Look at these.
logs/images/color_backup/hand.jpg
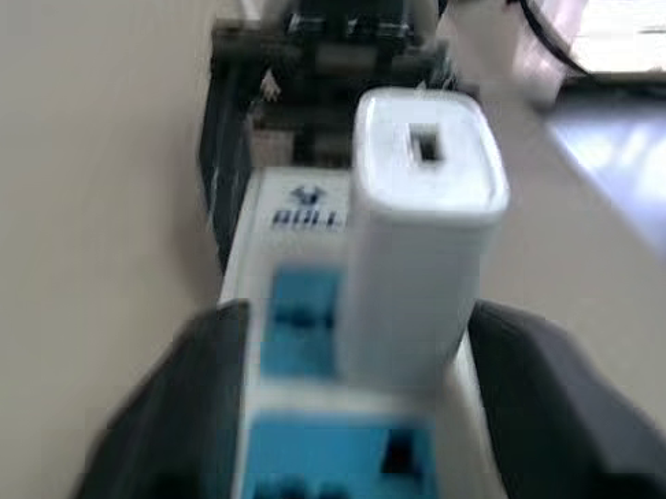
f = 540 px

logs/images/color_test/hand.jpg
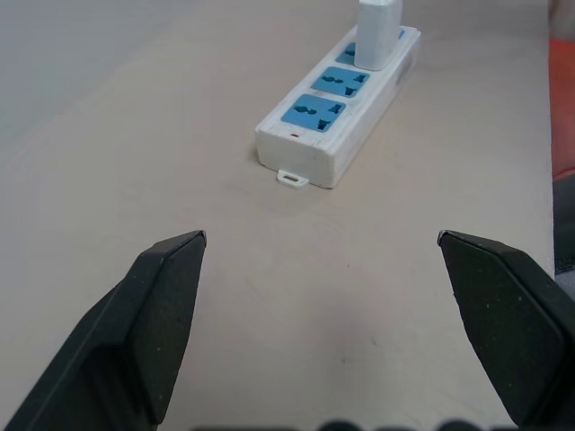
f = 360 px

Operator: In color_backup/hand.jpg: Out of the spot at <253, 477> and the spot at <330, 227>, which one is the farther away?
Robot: spot at <330, 227>
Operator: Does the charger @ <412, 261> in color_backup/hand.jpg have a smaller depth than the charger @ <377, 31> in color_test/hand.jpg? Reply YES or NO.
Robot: YES
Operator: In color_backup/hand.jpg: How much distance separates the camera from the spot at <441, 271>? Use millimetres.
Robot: 85
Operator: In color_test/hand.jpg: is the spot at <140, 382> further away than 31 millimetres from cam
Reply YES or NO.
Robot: YES
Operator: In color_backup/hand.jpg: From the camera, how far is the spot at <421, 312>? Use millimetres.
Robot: 91
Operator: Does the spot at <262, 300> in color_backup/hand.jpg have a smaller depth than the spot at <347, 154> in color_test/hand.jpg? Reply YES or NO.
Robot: YES
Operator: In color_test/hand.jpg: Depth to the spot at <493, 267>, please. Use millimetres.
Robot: 76
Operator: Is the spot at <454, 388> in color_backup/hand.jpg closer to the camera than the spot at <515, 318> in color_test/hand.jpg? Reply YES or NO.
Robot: NO
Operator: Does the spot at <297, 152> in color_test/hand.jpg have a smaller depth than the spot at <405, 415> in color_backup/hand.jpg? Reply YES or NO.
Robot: NO
